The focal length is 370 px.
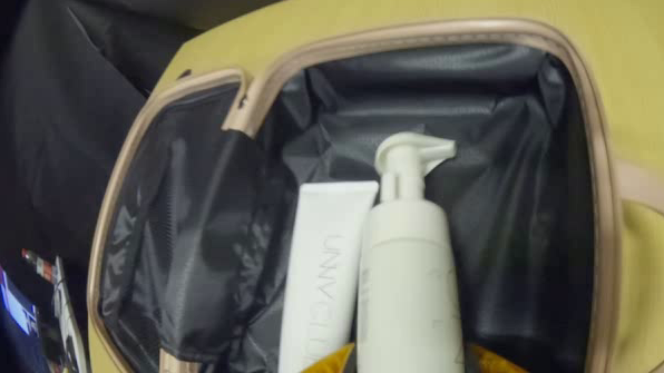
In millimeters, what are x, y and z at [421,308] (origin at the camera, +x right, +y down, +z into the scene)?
(31, 49, 121)

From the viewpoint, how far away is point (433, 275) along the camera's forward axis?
13.5 centimetres

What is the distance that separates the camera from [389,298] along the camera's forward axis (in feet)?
0.42

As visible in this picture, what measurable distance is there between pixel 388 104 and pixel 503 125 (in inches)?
3.53

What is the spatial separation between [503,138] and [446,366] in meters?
0.18

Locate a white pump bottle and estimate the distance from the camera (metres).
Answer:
[410,307], 0.122 metres

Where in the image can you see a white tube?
(322,275)

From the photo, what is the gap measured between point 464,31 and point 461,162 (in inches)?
4.04

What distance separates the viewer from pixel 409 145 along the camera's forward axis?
0.20 m

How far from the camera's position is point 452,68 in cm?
23.4

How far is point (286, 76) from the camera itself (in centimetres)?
27.9

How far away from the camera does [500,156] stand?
22.5cm

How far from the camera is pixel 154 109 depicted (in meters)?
0.38

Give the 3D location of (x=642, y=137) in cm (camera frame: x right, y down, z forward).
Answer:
(24.8, -5.5, 21.8)

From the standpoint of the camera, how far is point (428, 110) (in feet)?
0.86
